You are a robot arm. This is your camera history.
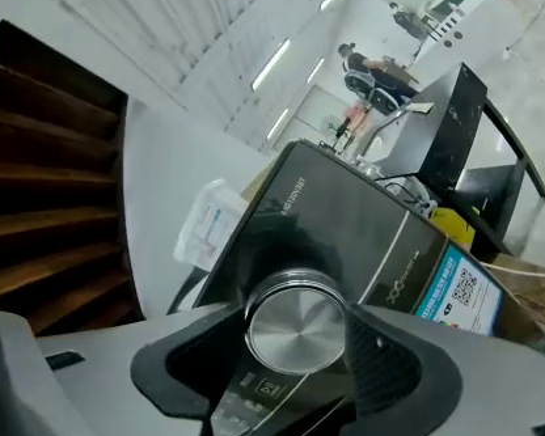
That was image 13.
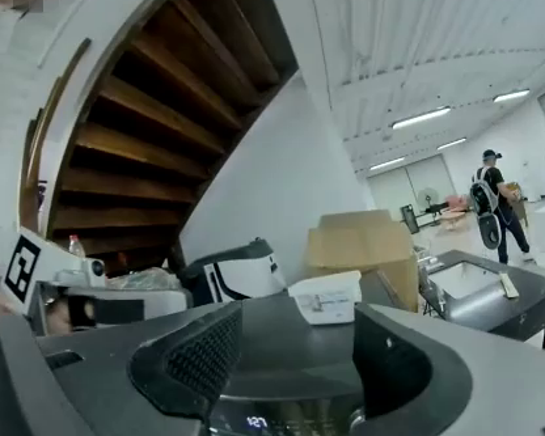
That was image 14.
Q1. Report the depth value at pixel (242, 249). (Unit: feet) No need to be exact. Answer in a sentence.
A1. The distance from the camera to pixel (242, 249) comes out to 4 feet.

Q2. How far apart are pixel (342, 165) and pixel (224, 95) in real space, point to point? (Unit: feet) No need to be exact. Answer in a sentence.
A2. Measured in 3D, the distance from pixel (342, 165) to pixel (224, 95) is 4 feet.

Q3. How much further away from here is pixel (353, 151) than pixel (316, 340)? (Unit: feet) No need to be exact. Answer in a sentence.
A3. Depth-wise, pixel (353, 151) exceeds pixel (316, 340) by 13 feet.

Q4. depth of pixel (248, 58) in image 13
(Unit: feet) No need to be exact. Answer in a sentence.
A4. The image puts pixel (248, 58) in image 13 at a depth of 9 feet.

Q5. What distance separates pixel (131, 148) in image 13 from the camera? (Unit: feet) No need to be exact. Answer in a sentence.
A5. The range from the camera to pixel (131, 148) in image 13 is 5 feet.

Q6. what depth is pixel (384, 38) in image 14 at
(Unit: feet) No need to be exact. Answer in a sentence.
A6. Pixel (384, 38) in image 14 lies at roughly 4 feet from the camera.

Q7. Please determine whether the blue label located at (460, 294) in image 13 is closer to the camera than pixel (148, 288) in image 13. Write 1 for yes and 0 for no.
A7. 1

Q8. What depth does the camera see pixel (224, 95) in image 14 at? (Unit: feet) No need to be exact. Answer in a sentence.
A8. By my estimate, pixel (224, 95) in image 14 is 5 feet from the camera.

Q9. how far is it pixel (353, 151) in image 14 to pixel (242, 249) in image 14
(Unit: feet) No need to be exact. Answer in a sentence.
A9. The estimated distance from pixel (242, 249) in image 14 to pixel (353, 151) in image 14 is 14 feet.

